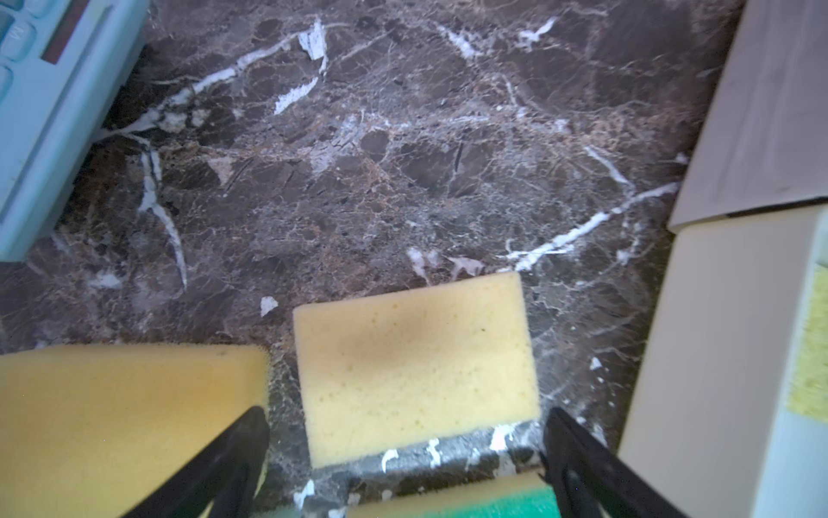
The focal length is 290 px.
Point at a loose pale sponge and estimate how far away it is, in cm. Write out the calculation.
Location: (416, 358)
Endpoints: (300, 388), (531, 350)
Size in the image = √((531 − 300)² + (388 − 350)²) = 234 px
True size ≈ 11.3 cm
Depth = focal length × true size / size in the image = 290 × 11.3 / 234 = 14.0 cm
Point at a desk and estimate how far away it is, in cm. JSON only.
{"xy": [403, 156], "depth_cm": 16.7}
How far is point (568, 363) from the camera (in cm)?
16.8
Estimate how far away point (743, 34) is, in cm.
17.4
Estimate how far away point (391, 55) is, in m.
0.169
